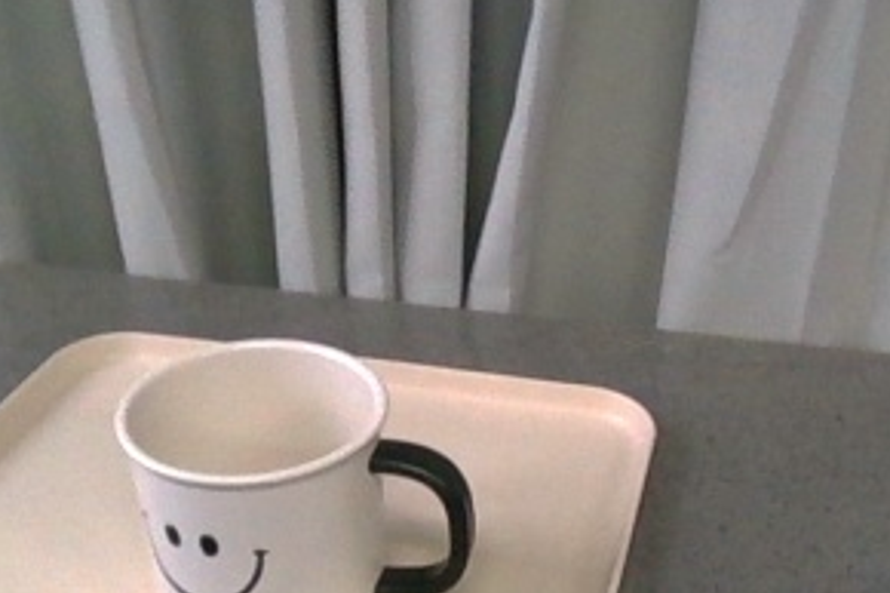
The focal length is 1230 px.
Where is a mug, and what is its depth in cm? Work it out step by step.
Position in the image: (265, 573)
Edge pixels: (148, 530), (439, 453)
Size in pixels = √((439 − 148)² + (530 − 453)²) = 301 px
Physical size ≈ 10.2 cm
Depth = focal length × physical size / size in pixels = 1230 × 10.2 / 301 = 41.7 cm
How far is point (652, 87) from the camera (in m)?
0.61
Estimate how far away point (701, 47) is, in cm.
56.5
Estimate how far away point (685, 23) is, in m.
0.59
